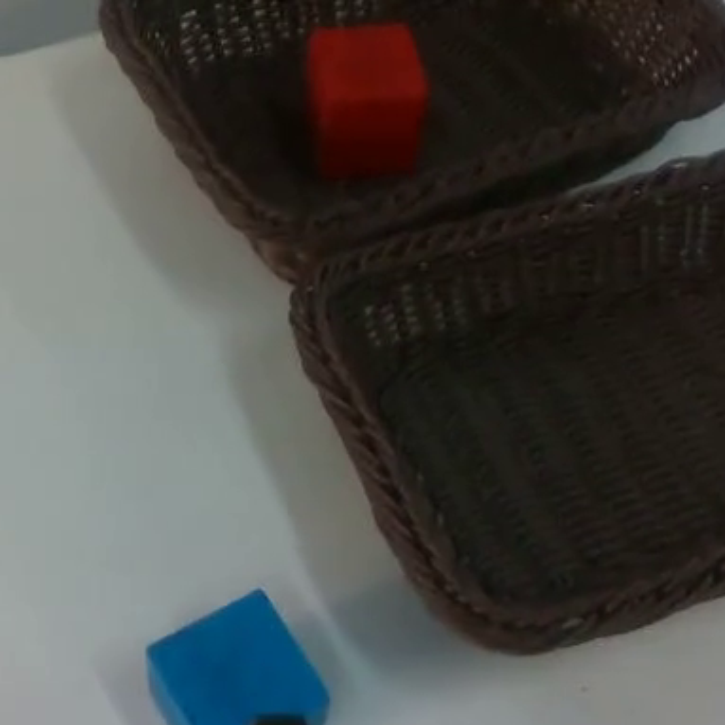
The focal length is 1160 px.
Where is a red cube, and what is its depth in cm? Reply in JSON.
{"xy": [368, 89], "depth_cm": 54.1}
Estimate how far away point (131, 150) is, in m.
0.61
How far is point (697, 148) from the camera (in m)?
0.63
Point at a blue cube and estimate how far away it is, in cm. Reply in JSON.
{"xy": [233, 667], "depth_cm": 41.3}
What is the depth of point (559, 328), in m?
0.55
